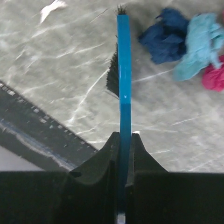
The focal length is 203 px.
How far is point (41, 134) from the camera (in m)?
0.30
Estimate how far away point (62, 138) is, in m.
0.30
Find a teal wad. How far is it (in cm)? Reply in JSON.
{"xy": [203, 42], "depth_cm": 17.2}
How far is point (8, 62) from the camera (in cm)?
23.2
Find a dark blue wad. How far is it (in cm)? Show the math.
Pixel: (168, 35)
Edge pixels: (151, 57), (185, 17)
Size in pixels = √((185 - 151)² + (57 - 17)²) = 52 px
Real size ≈ 4.5 cm
Depth = focal length · real size / size in pixels = 203 · 4.5 / 52 = 17.6 cm
